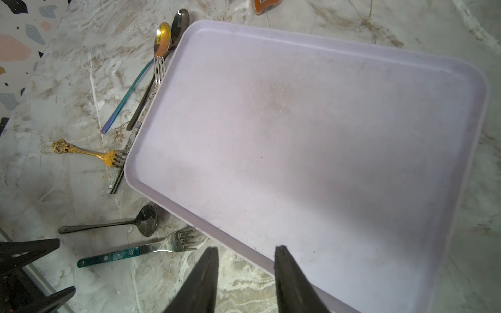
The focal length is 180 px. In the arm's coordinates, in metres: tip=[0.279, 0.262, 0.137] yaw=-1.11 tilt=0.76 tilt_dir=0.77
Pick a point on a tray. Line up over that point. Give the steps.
Tray: pixel (305, 142)
Going straight down, the gripper lands at: (275, 229)
Error right in the image ≈ 0.039 m
Error up in the image ≈ 0.094 m
Image right, in the arm's axes = (cos(yaw), sin(yaw)) = (cos(-1.11), sin(-1.11)) = (0.445, -0.896)
Image up, in the arm's axes = (-sin(yaw), cos(yaw)) = (0.896, 0.445)
Move = error right · image right + error up · image up = 0.039 · (0.445, -0.896) + 0.094 · (0.896, 0.445) = (0.102, 0.007) m
Goal = tip + move = (0.279, 0.262) + (0.102, 0.007) = (0.381, 0.269) m
Distance to move = √(0.102² + 0.007²) = 0.102 m
Lined up before the move (within 0.02 m)? 0.102 ≥ 0.02, so no
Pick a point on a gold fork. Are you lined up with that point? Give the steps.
Gold fork: pixel (113, 159)
Going straight down, the gripper lands at: (275, 229)
Error right in the image ≈ -0.259 m
Error up in the image ≈ 0.092 m
Image right, in the arm's axes = (cos(yaw), sin(yaw)) = (cos(-1.11), sin(-1.11)) = (0.445, -0.896)
Image up, in the arm's axes = (-sin(yaw), cos(yaw)) = (0.896, 0.445)
Move = error right · image right + error up · image up = -0.259 · (0.445, -0.896) + 0.092 · (0.896, 0.445) = (-0.033, 0.273) m
Goal = tip + move = (0.279, 0.262) + (-0.033, 0.273) = (0.246, 0.535) m
Distance to move = √((-0.033)² + 0.273²) = 0.275 m
Lined up (within 0.02 m)? 0.275 ≥ 0.02, so no
